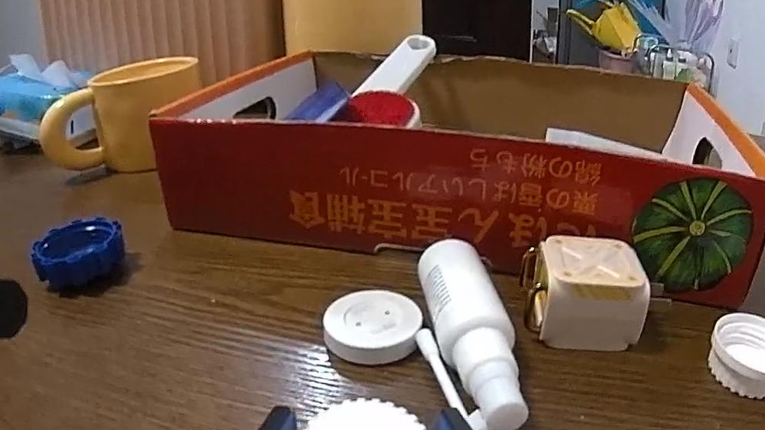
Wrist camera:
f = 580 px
### From the camera's view, the cream cube at (593, 300) is on which side of the white flat lid: right or left?
right

### For someone standing across from the camera and looking straight back at it, is the white open cap at (754, 354) to the left or right of the white flat lid?
left

### Suppose the white spray bottle at (469, 323) is pushed on its left side, camera view. Does it slide toward the cream cube at (593, 300)?
yes

